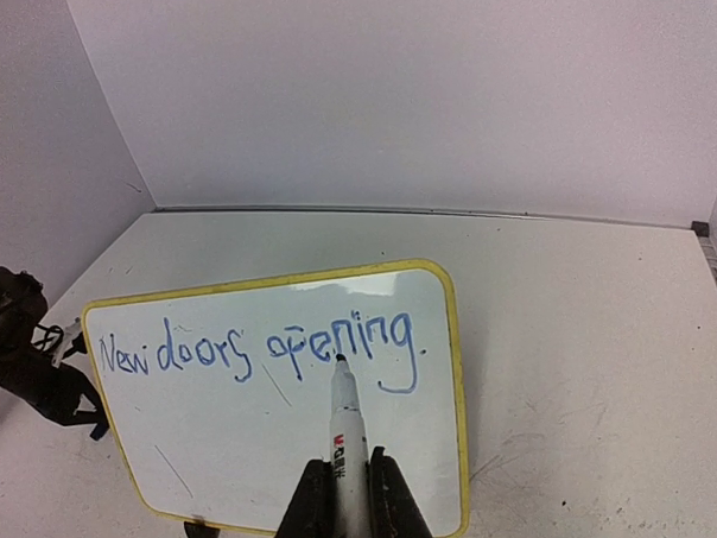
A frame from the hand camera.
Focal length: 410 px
Measured in 3D, the distance from the marker at (343, 422) to the glossy white cream-framed board at (215, 448) is 22.5cm.
From the viewpoint of this photo, the marker at (343, 422) is 10.5cm away.
The estimated distance from the surface at (468, 201) to the surface at (581, 381) is 36.3cm.
